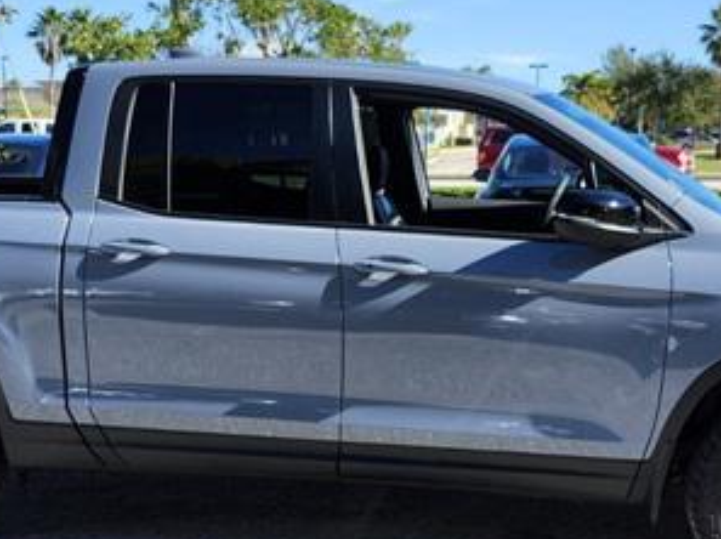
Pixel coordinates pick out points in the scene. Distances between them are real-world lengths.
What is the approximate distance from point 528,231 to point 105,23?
90.2 ft

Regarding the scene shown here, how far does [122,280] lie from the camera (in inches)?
162

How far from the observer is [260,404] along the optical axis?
4104 mm

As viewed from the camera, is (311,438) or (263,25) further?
(263,25)

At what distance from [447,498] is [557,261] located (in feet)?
5.57

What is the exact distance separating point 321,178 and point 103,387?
42.2 inches

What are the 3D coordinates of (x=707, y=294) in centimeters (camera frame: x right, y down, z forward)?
(111, 8, 382)

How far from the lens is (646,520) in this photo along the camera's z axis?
498 centimetres

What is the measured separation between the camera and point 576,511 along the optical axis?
5.08 metres

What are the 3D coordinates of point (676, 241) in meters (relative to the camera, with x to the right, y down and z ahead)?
(1.03, -0.09, 3.89)

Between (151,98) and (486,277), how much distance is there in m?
1.37

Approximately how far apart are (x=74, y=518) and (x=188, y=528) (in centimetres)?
52

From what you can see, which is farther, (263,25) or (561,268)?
(263,25)

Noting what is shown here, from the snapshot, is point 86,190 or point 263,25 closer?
point 86,190

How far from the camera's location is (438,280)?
3928 mm

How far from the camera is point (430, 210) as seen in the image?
16.4 ft

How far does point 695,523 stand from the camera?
157 inches

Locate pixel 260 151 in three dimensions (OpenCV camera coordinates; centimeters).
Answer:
(-35, -41, 418)

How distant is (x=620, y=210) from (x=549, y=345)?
497mm

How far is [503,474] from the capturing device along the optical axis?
403 centimetres

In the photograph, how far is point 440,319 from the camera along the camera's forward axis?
3.94m
